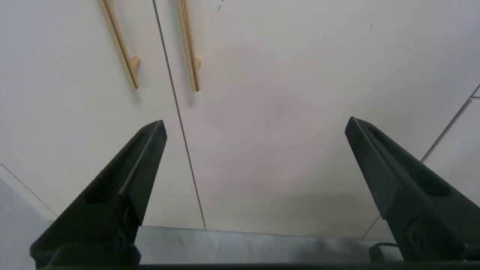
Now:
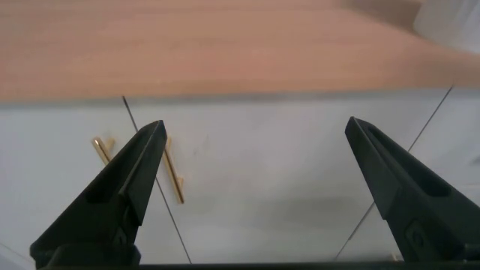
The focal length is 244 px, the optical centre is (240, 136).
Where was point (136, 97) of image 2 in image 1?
out of view
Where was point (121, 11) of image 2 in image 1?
out of view
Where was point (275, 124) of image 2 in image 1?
out of view
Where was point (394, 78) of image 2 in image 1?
out of view
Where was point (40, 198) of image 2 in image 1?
[16, 73]
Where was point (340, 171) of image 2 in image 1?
[422, 47]
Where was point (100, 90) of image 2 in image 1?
out of view
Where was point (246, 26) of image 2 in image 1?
out of view
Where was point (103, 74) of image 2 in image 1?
out of view
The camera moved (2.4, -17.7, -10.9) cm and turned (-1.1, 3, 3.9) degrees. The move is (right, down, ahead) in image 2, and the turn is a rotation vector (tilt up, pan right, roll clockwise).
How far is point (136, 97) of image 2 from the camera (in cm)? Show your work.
In image 1: out of view, so can't triangulate
Estimated depth ≈ 25.9 cm
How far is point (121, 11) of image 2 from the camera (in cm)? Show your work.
In image 1: out of view, so can't triangulate
Estimated depth ≈ 45.2 cm
